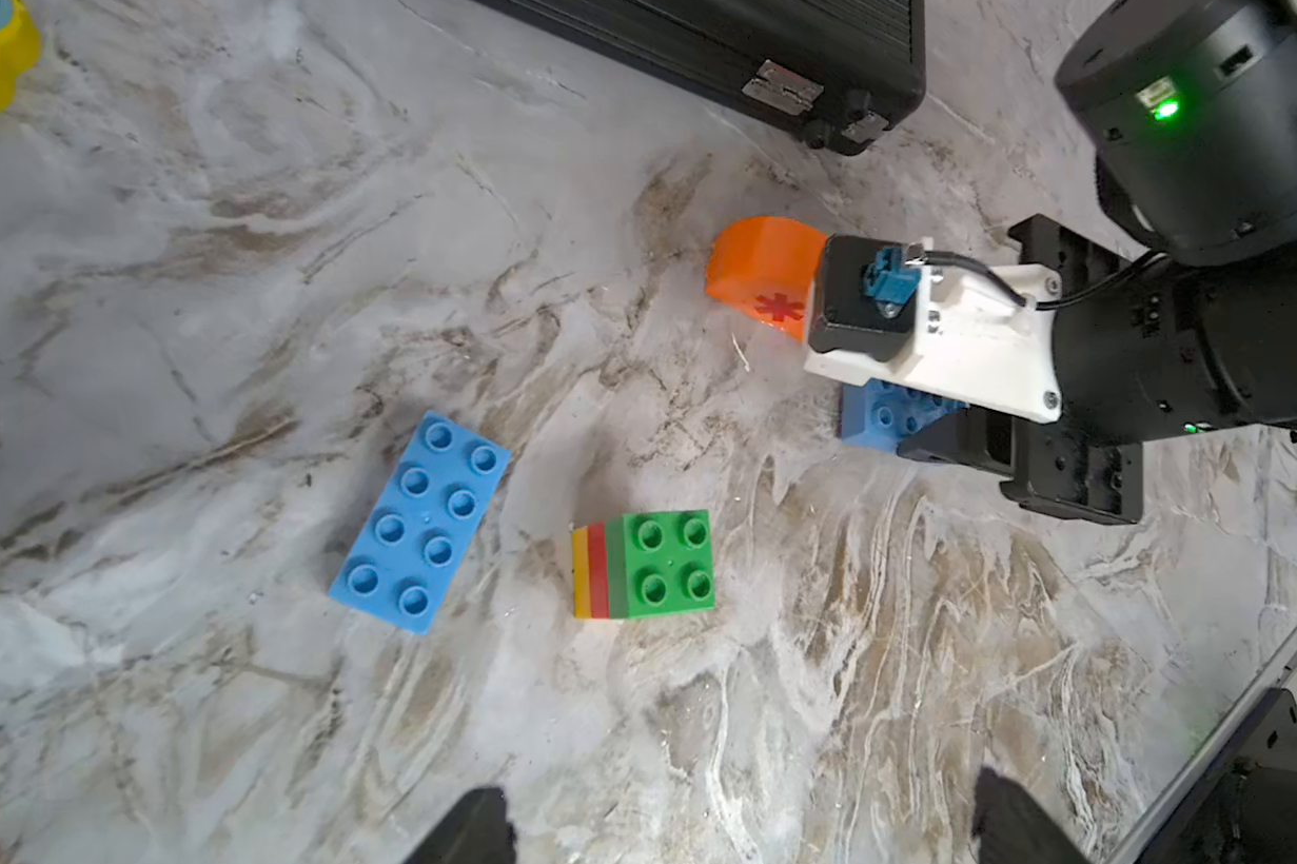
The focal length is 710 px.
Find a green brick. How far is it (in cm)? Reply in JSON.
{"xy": [663, 546], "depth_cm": 23.4}
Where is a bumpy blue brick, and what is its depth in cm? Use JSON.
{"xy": [887, 410], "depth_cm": 33.7}
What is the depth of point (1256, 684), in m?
0.495
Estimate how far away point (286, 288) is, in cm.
24.6
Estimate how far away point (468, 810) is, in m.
0.088
